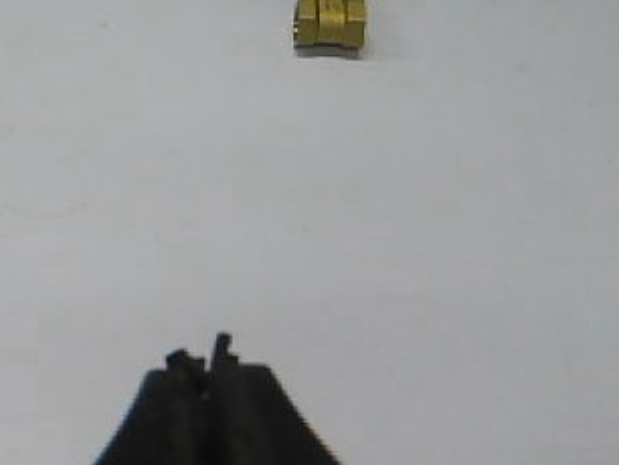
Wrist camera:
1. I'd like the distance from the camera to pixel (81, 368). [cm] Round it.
36 centimetres.
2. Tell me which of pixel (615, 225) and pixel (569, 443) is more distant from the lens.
Pixel (615, 225).
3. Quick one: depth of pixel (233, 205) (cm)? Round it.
43 centimetres.
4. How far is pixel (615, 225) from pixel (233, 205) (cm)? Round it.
17 centimetres.
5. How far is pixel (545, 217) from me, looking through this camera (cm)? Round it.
44 centimetres.
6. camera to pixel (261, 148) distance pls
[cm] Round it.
45 centimetres.
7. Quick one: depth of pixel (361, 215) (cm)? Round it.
43 centimetres.
